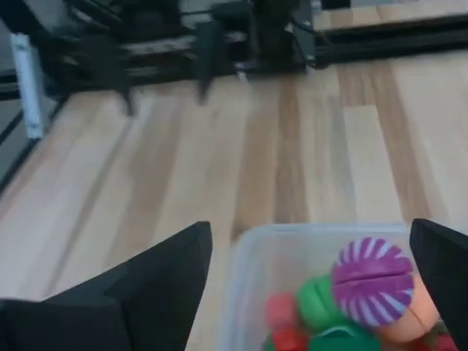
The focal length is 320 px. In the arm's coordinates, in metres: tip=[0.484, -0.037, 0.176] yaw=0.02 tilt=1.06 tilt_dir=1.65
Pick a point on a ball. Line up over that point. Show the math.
Ball: pixel (372, 267)
Spot straight below the gripper: (318, 335)
Gap right in the image ≈ 0.036 m
Gap up in the image ≈ 0.026 m
Image right, in the arm's axes = (cos(yaw), sin(yaw)) = (cos(0.02), sin(0.02)) = (1.000, 0.020)
Image up, in the arm's axes = (-sin(yaw), cos(yaw)) = (-0.020, 1.000)
Move = gap right × image right + gap up × image up = 0.036 × (1.000, 0.020) + 0.026 × (-0.020, 1.000) = (0.035, 0.027) m
New position = tip + move = (0.484, -0.037) + (0.035, 0.027) = (0.519, -0.010) m
Distance to move = √(0.035² + 0.027²) = 0.044 m
Lined up already (within 0.02 m)? 0.044 ≥ 0.02, so no
